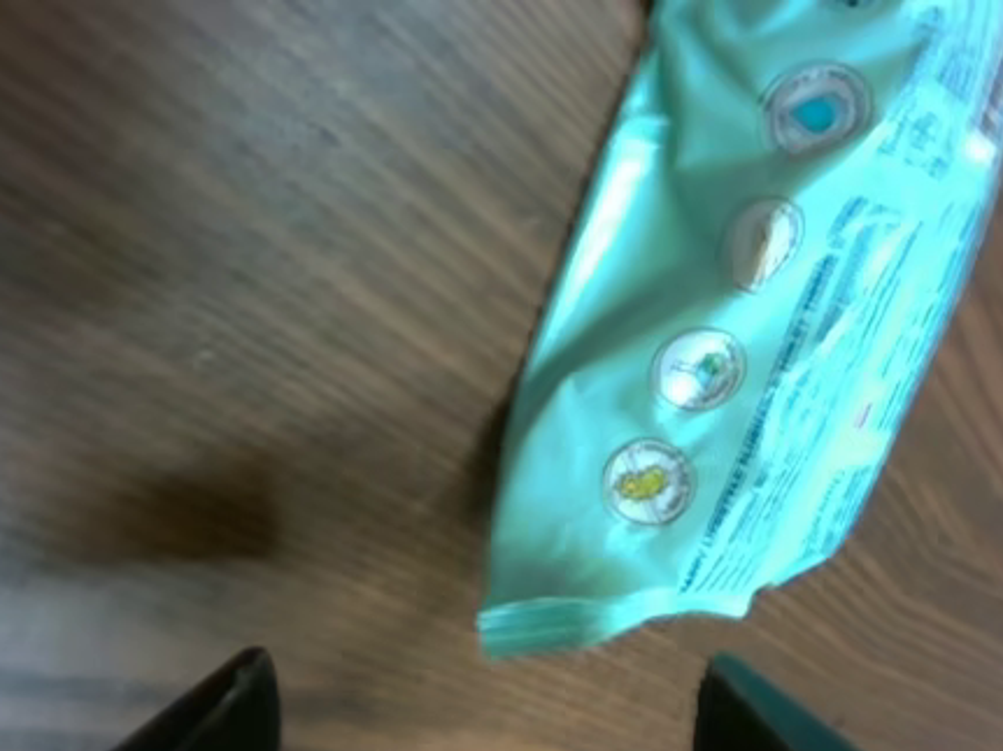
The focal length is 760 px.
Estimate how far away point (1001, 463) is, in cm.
20.0
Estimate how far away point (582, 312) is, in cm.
11.5
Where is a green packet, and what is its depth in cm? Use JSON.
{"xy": [794, 187], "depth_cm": 9.9}
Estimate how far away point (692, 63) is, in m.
0.106
